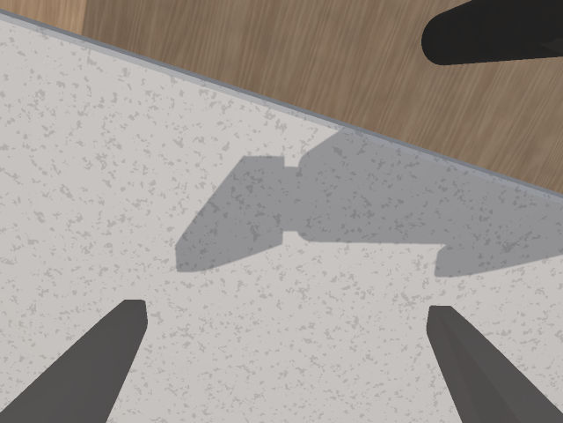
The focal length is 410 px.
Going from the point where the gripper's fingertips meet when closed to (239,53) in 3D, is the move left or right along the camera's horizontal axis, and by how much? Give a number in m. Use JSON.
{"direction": "left", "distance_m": 0.079}

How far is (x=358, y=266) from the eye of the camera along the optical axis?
16.6 cm

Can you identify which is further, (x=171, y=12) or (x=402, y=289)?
(x=171, y=12)

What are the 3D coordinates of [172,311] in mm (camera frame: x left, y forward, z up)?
(47, 175, -43)

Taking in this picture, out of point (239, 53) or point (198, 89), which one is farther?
point (239, 53)

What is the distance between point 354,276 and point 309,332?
0.108 ft

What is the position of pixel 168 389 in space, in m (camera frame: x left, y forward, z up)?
(0.052, 0.188, -0.083)

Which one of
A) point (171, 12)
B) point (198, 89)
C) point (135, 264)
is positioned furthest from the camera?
point (171, 12)

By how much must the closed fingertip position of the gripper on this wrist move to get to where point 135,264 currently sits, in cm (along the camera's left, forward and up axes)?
(6.3, 2.6, 1.4)

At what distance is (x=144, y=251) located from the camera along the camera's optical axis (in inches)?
6.54

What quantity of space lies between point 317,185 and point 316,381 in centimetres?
9.2

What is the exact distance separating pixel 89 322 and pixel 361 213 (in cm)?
12.7

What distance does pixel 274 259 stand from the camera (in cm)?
16.6

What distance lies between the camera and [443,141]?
2.597 feet

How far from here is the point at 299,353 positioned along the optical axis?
180mm

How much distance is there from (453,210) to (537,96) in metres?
0.76

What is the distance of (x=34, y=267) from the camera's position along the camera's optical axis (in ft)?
0.56

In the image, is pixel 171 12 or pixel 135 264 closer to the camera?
pixel 135 264

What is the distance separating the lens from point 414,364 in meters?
0.18

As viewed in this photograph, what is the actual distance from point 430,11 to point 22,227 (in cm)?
76.0

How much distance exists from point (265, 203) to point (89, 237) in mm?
73

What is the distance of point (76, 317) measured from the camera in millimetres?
177

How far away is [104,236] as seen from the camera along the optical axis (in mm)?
165

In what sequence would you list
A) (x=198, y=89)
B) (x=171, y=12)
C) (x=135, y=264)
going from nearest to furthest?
(x=198, y=89) < (x=135, y=264) < (x=171, y=12)

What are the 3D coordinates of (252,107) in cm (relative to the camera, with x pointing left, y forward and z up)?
(1.0, 14.7, 3.8)

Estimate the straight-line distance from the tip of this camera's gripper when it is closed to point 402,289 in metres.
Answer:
0.06
